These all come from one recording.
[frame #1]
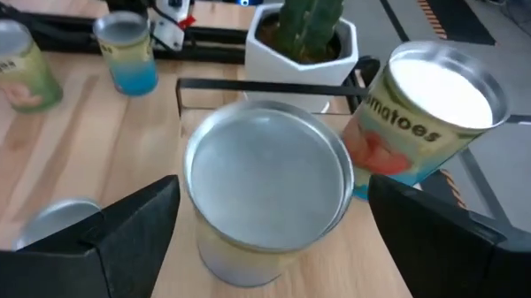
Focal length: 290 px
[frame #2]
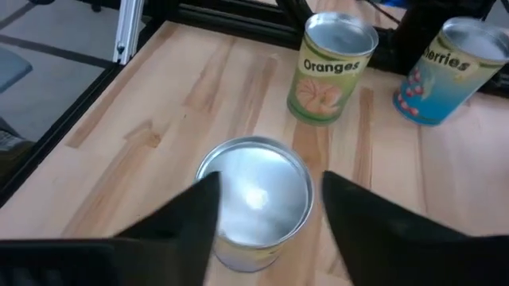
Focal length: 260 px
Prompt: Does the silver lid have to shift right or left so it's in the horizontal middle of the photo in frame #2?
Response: left

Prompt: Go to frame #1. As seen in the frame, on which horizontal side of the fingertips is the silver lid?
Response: left

